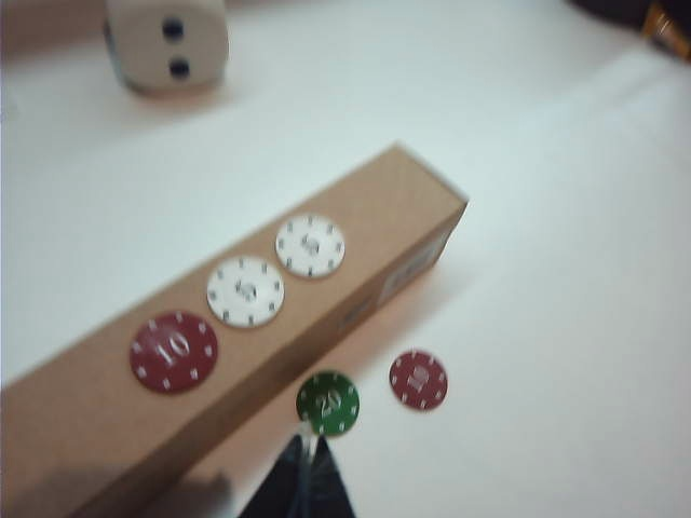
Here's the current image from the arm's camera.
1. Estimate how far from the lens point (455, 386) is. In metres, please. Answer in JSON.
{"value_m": 0.319}
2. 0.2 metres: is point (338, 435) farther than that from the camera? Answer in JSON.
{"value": true}
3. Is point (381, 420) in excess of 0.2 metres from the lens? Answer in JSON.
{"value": true}
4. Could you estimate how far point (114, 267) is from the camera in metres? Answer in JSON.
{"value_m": 0.319}
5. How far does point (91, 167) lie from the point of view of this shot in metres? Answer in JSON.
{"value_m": 0.355}
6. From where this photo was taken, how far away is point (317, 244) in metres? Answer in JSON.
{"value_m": 0.274}
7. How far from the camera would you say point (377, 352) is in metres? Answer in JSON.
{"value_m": 0.322}
